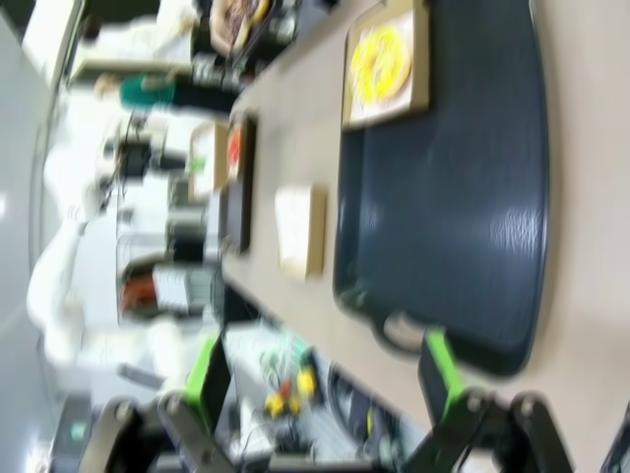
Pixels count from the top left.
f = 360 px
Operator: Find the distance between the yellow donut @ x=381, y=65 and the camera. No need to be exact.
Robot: 0.4 m
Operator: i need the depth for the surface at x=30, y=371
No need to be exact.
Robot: 2.6 m
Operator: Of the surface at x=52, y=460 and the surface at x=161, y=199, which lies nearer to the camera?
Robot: The surface at x=52, y=460
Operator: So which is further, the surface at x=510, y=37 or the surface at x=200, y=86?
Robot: The surface at x=200, y=86
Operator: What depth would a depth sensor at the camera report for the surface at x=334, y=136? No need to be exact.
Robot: 0.5 m
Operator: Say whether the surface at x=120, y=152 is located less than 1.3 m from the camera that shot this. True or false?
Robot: True
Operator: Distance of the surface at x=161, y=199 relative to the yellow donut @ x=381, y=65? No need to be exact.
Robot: 4.1 m
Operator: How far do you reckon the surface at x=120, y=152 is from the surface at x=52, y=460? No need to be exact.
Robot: 3.5 m
